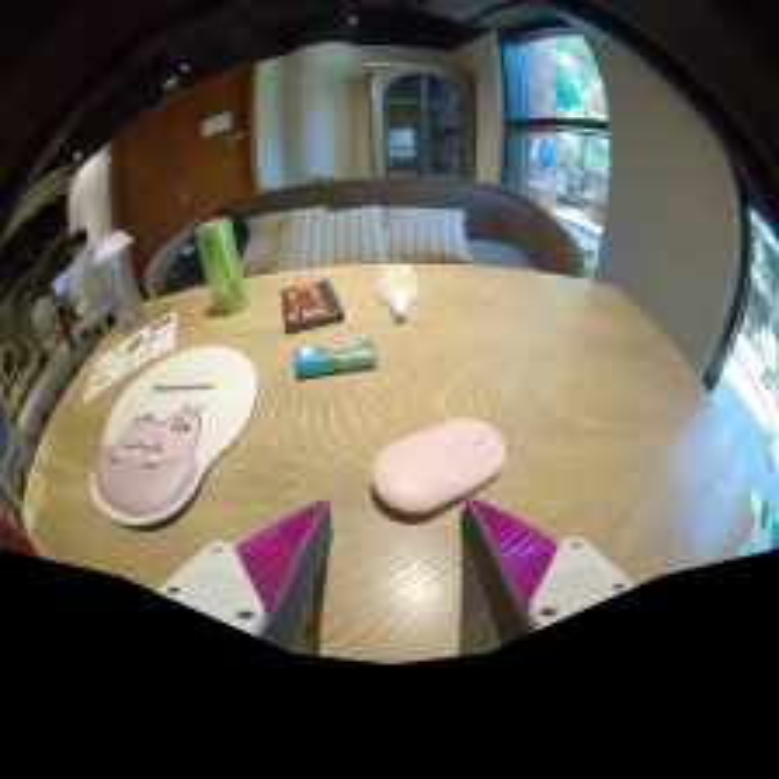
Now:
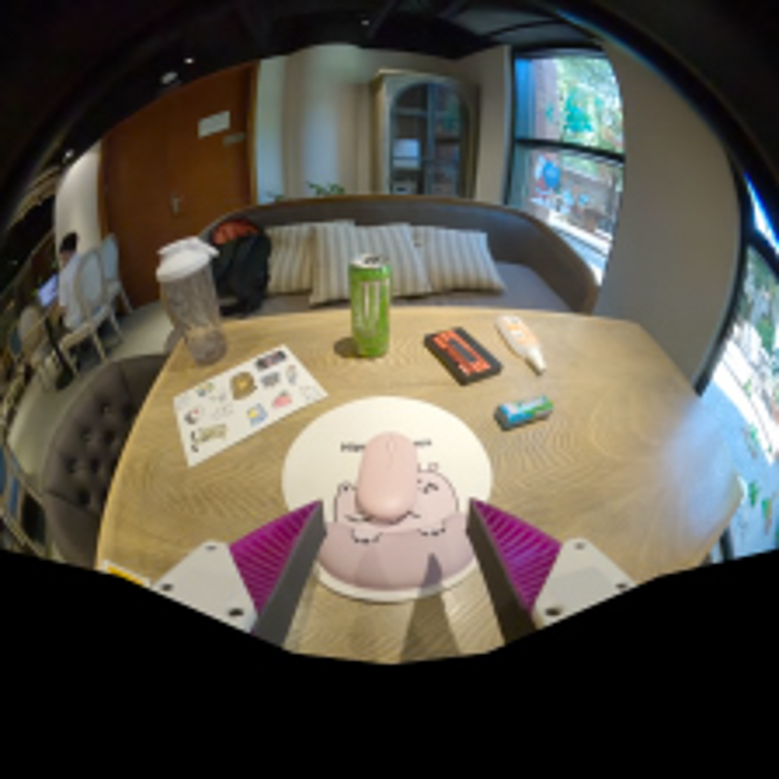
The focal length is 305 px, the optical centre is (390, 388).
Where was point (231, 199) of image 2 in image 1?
[235, 193]
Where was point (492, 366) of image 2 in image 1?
[330, 313]
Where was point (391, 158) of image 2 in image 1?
[385, 147]
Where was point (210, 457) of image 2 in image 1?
[93, 396]
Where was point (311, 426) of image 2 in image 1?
[148, 371]
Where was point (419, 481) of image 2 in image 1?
[178, 420]
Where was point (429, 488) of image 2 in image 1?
[182, 428]
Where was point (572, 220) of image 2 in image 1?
[569, 200]
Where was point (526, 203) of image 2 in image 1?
[525, 186]
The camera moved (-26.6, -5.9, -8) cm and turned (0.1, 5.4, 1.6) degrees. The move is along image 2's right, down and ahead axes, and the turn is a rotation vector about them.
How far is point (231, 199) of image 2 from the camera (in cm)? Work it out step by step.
Match in image 1: (235, 193)
Lens distortion: too large to triangulate
Estimated depth: about 213.7 cm
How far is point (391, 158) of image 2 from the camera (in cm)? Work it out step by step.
Match in image 1: (385, 147)
Lens distortion: too large to triangulate
Estimated depth: about 187.0 cm
